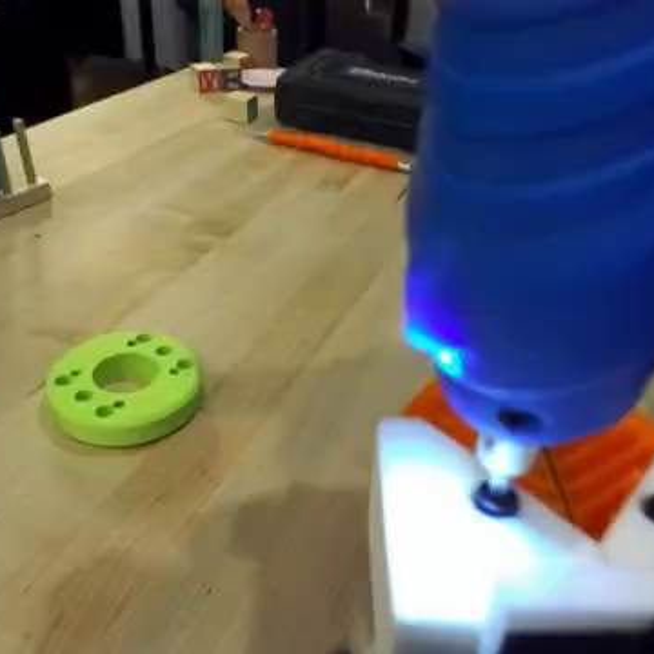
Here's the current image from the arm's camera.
Q: Is the breadth of the green disc near (122, 387) smaller than 20 centimeters?
(A) Yes
(B) No
A: (A) Yes
Q: what depth is the green disc near (122, 387) at
(A) 25.3 centimeters
(B) 40.5 centimeters
(C) 103.9 centimeters
(D) 64.9 centimeters
A: (B) 40.5 centimeters
Q: I want to know how far the black case is from the camera.
(A) 38.3 centimeters
(B) 77.0 centimeters
(C) 154.8 centimeters
A: (B) 77.0 centimeters
